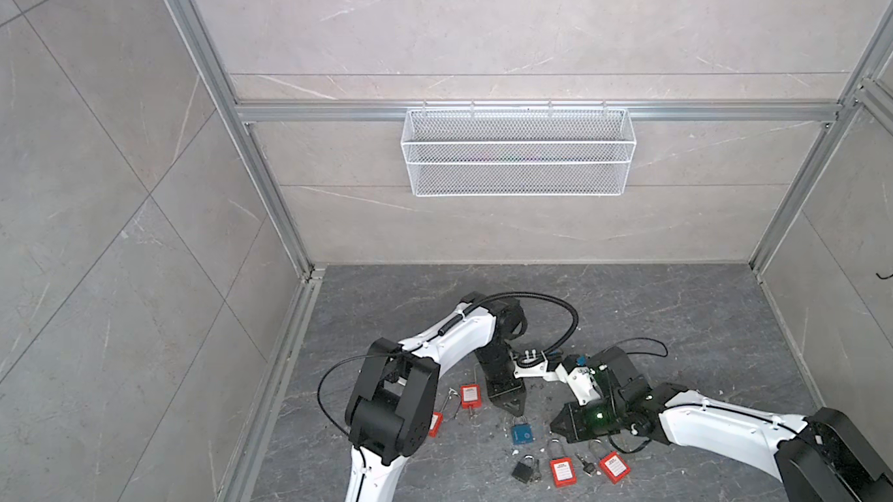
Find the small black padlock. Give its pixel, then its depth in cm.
(523, 470), 89.2 cm
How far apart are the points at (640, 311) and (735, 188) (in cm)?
35.6
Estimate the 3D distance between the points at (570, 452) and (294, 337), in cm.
68.6
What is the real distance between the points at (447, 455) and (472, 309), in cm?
34.7
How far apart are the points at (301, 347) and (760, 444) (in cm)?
93.5
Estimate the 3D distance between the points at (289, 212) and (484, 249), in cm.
48.2
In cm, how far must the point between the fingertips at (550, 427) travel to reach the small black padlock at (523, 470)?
9.6
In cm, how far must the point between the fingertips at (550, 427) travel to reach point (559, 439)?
6.2
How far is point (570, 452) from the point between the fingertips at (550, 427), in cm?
7.6
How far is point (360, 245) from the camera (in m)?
1.221
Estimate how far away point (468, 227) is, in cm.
119.0
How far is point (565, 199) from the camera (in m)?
1.120
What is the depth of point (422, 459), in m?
0.913
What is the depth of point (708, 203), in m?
1.124
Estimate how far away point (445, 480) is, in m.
0.886
